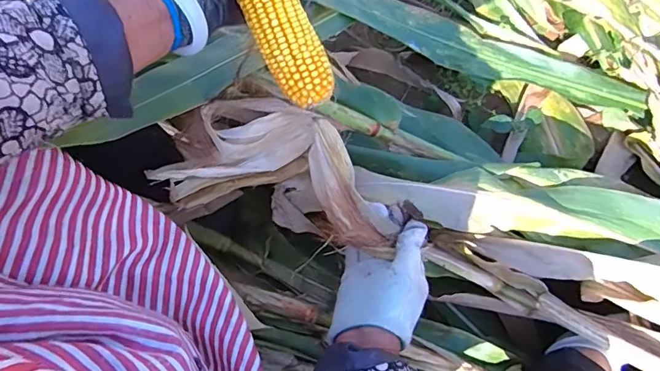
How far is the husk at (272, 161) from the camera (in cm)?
52.3
